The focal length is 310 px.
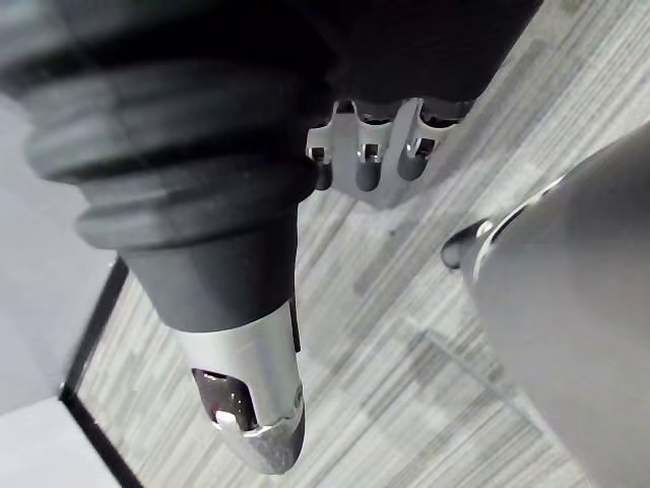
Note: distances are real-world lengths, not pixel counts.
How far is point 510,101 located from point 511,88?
0.019 metres

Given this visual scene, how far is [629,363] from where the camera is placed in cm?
9.1

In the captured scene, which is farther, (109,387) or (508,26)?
(109,387)

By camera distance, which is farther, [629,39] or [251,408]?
[629,39]

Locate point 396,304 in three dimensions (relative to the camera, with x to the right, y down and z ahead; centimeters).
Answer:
(15.9, 9.8, 61.2)

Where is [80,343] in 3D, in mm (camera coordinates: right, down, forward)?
(-720, 269, 937)

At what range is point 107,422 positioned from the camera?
1.096m

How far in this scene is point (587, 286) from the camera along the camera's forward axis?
4.14 inches

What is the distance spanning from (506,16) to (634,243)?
3.11 inches

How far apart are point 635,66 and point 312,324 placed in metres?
0.693

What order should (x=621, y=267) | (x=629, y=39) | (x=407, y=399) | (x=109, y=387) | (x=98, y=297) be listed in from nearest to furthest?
(x=621, y=267), (x=629, y=39), (x=407, y=399), (x=98, y=297), (x=109, y=387)

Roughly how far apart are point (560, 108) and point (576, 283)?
0.517 meters

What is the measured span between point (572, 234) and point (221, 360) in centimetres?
12.8

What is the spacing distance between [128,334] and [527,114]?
1.226 metres

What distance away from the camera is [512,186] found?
0.507 metres

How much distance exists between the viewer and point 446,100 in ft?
0.295

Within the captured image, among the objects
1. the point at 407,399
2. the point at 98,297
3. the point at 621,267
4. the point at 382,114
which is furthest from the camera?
the point at 98,297

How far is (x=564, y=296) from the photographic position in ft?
0.373

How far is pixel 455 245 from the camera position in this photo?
547 millimetres

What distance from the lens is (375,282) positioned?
628 mm

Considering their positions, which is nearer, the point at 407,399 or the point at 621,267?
the point at 621,267

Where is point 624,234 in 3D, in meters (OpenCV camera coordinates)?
(0.097, -0.007, 0.095)

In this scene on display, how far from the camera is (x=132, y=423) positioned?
1.082m
